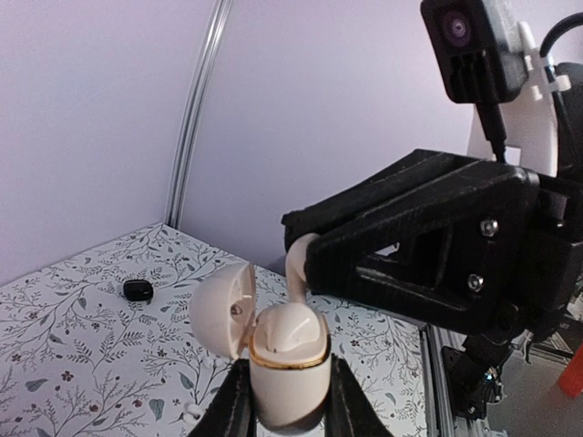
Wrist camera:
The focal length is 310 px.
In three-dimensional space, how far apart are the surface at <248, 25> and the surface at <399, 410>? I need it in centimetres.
Approximately 85.5 cm

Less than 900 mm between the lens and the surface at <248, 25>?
Yes

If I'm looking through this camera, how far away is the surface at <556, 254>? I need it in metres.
Approximately 0.082 m

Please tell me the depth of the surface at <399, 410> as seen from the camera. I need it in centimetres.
Approximately 39.3 cm

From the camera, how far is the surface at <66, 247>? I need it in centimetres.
Approximately 50.2 cm

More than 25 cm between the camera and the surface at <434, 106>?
Yes

